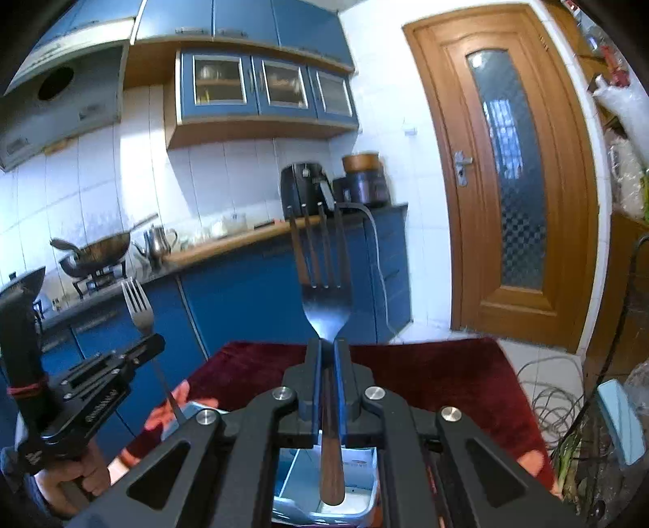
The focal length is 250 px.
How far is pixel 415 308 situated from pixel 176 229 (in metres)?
1.480

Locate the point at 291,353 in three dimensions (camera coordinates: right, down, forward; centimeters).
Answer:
(-6.7, 14.0, 47.4)

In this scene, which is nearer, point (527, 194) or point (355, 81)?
point (527, 194)

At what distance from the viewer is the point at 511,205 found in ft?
3.066

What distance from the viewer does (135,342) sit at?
159 mm

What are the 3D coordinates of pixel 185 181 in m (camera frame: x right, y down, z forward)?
(-0.680, -0.487, 1.003)

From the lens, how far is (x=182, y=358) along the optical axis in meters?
0.643

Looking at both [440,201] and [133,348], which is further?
[440,201]

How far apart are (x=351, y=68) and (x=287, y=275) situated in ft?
4.568

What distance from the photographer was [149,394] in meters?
0.563

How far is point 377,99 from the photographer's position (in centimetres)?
119.7

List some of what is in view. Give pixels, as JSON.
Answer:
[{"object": "wire rack", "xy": [609, 427]}, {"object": "wooden handle", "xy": [331, 475]}, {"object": "light-blue utensil box", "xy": [183, 418]}]

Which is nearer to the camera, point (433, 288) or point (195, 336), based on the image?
point (195, 336)

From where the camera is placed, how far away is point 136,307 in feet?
0.558

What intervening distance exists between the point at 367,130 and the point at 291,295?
1.160 meters

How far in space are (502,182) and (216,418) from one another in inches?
53.47

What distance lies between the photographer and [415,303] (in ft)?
5.115

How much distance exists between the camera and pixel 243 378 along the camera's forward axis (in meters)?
0.412
